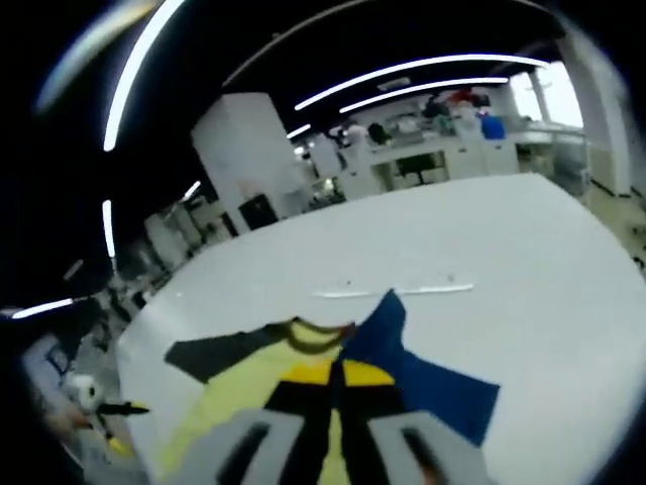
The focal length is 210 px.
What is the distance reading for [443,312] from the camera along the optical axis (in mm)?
277

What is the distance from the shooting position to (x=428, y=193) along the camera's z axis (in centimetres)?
70.5

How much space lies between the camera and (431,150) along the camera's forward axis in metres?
1.768

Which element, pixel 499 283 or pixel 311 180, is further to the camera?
pixel 311 180

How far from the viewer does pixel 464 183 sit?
66.5cm

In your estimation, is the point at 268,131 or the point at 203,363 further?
the point at 268,131

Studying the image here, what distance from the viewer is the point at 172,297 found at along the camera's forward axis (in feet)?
2.958

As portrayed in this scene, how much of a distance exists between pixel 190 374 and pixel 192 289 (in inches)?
24.36

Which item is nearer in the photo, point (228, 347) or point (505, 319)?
point (505, 319)

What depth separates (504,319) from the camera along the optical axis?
0.212 meters

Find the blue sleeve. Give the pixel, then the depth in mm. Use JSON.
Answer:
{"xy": [424, 379], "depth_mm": 205}

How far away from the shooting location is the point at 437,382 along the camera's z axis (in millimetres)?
194

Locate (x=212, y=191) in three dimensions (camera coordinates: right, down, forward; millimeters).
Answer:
(-1899, -1089, 2833)

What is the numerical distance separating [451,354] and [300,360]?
0.221m

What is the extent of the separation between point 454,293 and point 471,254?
0.376 feet

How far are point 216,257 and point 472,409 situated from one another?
1335 millimetres

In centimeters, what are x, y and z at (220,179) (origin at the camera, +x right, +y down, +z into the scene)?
(-164.5, -118.9, 263.1)

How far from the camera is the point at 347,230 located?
26.61 inches
